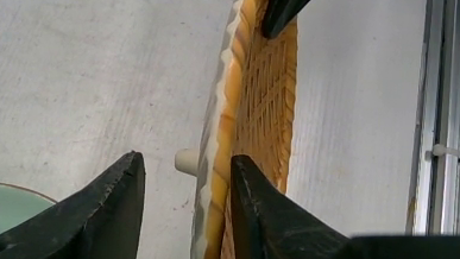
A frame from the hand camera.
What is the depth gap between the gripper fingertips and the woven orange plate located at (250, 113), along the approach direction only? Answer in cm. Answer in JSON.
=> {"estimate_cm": 4.7}
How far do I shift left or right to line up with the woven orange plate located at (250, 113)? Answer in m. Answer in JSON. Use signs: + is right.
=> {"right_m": 0.026}
